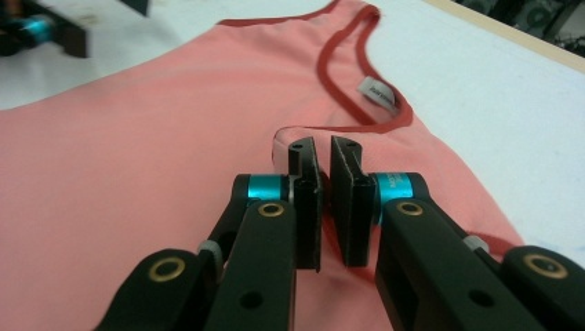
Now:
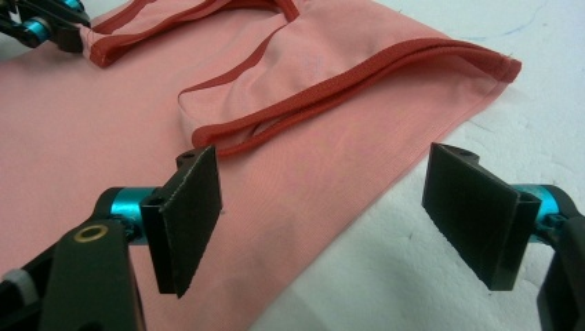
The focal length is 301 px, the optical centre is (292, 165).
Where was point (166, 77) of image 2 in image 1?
[198, 196]
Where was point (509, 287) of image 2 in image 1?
on the gripper
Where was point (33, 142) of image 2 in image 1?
[24, 258]
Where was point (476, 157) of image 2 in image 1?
on the gripper
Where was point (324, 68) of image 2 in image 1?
hidden
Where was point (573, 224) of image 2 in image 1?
on the gripper
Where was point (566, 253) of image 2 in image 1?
on the gripper
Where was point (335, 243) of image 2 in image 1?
out of view
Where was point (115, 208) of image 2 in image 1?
on the gripper
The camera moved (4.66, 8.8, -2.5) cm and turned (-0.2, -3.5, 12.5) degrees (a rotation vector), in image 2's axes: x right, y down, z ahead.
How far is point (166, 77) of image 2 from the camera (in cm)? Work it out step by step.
In image 1: (198, 196)
Lens distortion: small
With the camera's turn undone = (198, 196) rotated by (0.2, 3.5, -12.5) degrees = (226, 212)
Parallax in y = 212 − 77 = 135 px
Pixels from centre = 212 − 165 = 47 px
Depth = (focal length × move down − pixels from centre × move ahead) ÷ parallax = (301 × 8.8 − 47 × (-2.5)) ÷ 135 = (2648.8 − (-117.5)) ÷ 135 = 2766.3 ÷ 135 = 20.5 cm
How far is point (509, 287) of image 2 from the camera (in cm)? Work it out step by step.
In image 1: it moves with the camera, so can't triangulate
Estimated depth ≈ 7.0 cm
